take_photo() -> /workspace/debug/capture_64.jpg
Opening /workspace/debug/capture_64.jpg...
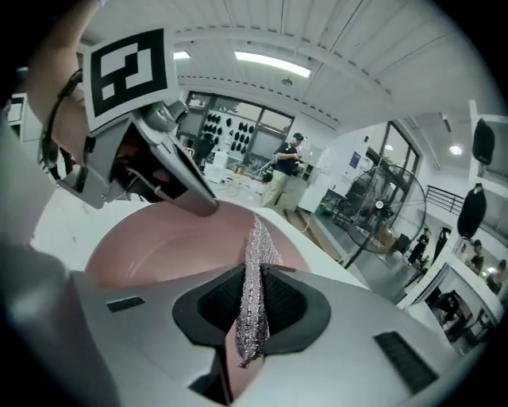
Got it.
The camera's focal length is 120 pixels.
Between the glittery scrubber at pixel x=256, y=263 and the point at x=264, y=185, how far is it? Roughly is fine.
10 ft
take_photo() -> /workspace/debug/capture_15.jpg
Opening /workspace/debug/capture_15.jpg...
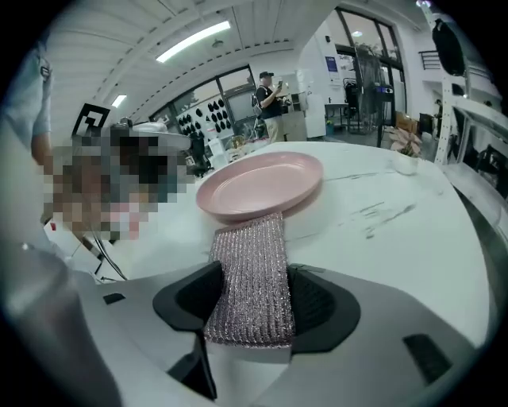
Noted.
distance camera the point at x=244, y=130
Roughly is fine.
10 ft
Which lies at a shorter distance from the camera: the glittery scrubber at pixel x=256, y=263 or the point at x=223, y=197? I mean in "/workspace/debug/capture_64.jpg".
the glittery scrubber at pixel x=256, y=263
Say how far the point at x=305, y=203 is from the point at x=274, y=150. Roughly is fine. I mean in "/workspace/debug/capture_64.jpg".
6 ft
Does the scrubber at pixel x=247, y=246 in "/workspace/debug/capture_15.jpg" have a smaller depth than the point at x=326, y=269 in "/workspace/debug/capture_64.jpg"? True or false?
true
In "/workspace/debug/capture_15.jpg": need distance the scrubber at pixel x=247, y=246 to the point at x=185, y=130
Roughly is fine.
15 ft
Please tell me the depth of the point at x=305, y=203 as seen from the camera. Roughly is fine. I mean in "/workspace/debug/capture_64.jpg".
10 ft
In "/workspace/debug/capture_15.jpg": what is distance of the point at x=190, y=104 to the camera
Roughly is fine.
9 ft
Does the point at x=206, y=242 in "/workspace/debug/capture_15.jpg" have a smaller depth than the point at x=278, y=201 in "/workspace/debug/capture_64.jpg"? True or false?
true
